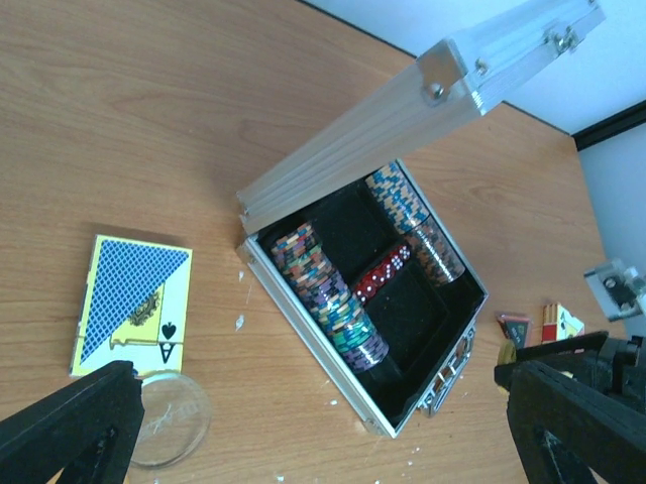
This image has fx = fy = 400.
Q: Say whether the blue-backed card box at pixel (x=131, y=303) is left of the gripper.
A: Yes
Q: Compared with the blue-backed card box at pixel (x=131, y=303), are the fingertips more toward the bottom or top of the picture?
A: Bottom
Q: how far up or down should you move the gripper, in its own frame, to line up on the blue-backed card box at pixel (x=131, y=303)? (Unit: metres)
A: Down 0.075 metres
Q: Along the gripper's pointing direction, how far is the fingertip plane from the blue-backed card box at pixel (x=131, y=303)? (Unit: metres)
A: Approximately 0.149 metres
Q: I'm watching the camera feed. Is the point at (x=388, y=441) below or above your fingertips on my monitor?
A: Below
